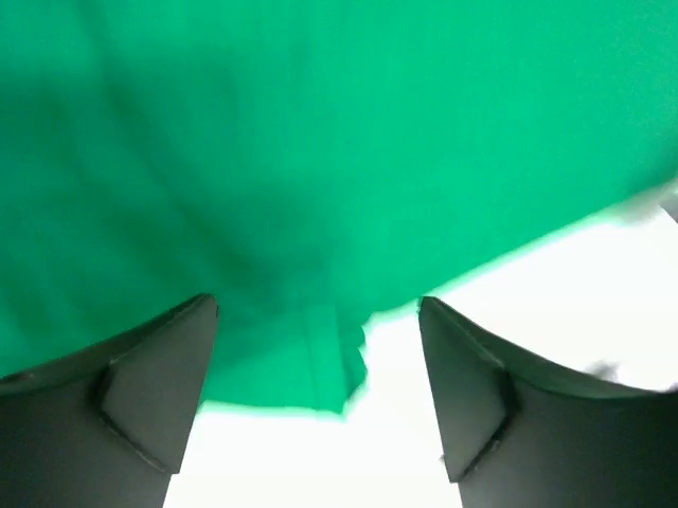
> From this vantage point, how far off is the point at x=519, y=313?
38.9 cm
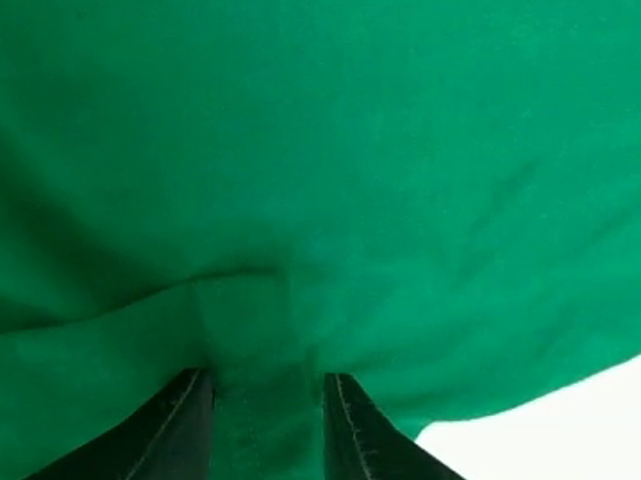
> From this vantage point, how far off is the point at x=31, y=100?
11.7 cm
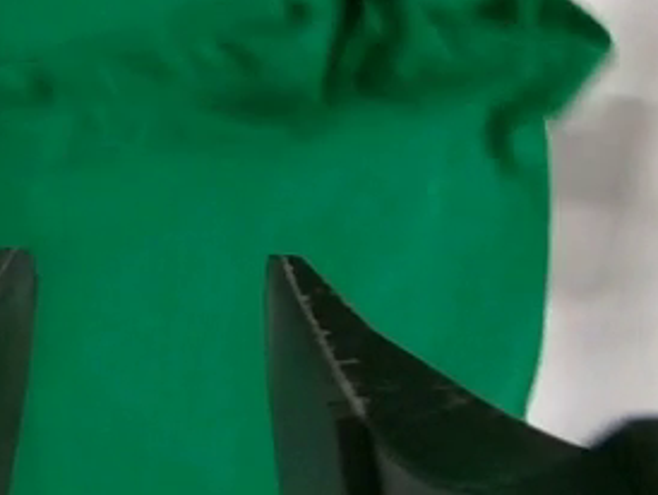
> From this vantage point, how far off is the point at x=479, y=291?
36.3 cm
